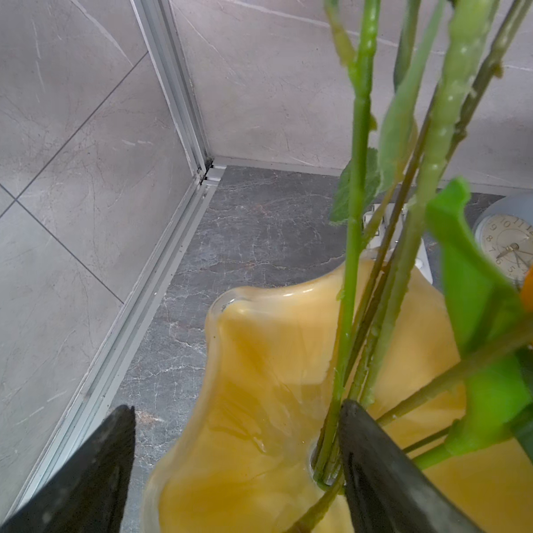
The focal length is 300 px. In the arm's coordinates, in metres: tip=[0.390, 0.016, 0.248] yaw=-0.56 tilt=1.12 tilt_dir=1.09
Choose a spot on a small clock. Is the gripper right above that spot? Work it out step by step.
Small clock: pixel (511, 245)
Spot straight below the gripper: (278, 468)
Gap right in the image ≈ 0.244 m
Gap up in the image ≈ 0.161 m
Image right, in the arm's axes = (cos(yaw), sin(yaw)) = (cos(-0.56), sin(-0.56)) = (0.847, -0.531)
Image up, in the arm's axes = (-sin(yaw), cos(yaw)) = (0.531, 0.847)
Move = gap right · image right + gap up · image up = 0.244 · (0.847, -0.531) + 0.161 · (0.531, 0.847) = (0.292, 0.007) m
New position = tip + move = (0.390, 0.016) + (0.292, 0.007) = (0.682, 0.023) m
Distance to move = √(0.292² + 0.007²) = 0.292 m
Lined up (within 0.02 m)? 0.292 ≥ 0.02, so no
